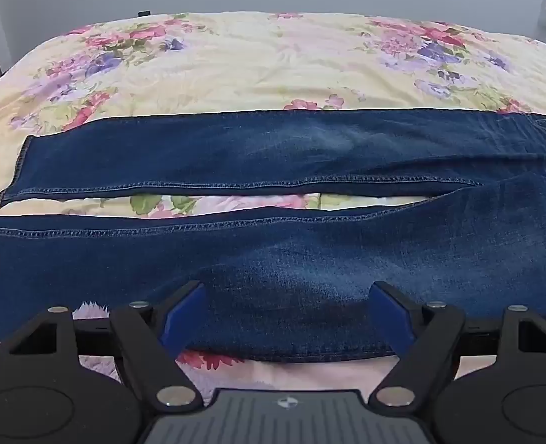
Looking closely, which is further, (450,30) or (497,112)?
(450,30)

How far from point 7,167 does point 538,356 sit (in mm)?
656

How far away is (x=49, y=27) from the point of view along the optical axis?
1.99 meters

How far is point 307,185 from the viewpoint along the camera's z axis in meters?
0.46

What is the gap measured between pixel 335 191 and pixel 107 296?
292 mm

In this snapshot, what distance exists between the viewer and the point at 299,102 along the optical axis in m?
0.60

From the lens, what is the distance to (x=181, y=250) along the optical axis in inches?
15.08

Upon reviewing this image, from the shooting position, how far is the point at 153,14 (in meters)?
1.92

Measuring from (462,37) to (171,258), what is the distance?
988 mm

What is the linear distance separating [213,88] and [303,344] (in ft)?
1.60

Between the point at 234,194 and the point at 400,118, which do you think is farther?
the point at 400,118

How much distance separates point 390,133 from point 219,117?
0.871ft

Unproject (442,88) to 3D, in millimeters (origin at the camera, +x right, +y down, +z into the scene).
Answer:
(330, -256, 637)

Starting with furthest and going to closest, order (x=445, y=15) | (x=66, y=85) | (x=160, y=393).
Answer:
(x=445, y=15) → (x=66, y=85) → (x=160, y=393)

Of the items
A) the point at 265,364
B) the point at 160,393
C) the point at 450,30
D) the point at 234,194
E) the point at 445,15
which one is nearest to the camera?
the point at 160,393

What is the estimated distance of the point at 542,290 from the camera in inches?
12.46

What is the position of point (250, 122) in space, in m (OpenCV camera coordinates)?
(-0.035, -0.152, 0.555)

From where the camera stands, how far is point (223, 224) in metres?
0.40

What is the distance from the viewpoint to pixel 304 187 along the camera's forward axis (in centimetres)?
45.8

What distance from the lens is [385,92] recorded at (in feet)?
2.06

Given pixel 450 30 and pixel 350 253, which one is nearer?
pixel 350 253

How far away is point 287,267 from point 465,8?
2.16m

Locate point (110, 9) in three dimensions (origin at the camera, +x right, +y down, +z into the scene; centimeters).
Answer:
(-103.9, -130.5, 189.7)
